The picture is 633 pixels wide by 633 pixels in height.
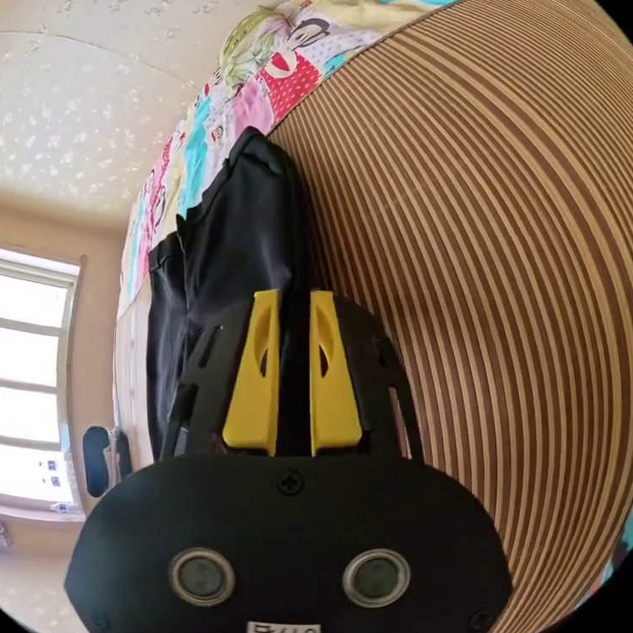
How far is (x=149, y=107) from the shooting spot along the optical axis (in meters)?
0.643

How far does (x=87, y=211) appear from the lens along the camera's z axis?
104.1cm

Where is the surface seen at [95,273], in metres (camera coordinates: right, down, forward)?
(-1.599, -0.286, 1.229)

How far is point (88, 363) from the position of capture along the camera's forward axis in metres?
1.128

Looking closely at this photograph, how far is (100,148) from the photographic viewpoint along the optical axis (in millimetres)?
714

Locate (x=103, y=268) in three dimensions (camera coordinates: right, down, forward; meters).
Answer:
(-1.562, -0.330, 1.273)

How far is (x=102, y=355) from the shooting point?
1.211m

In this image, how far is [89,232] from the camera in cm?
118.2

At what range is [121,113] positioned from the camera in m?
0.603

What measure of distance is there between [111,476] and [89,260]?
148.7cm

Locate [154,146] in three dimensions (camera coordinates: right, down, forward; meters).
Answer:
(-0.822, -0.878, 0.842)

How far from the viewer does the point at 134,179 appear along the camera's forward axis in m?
0.977

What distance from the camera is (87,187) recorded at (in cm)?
88.3
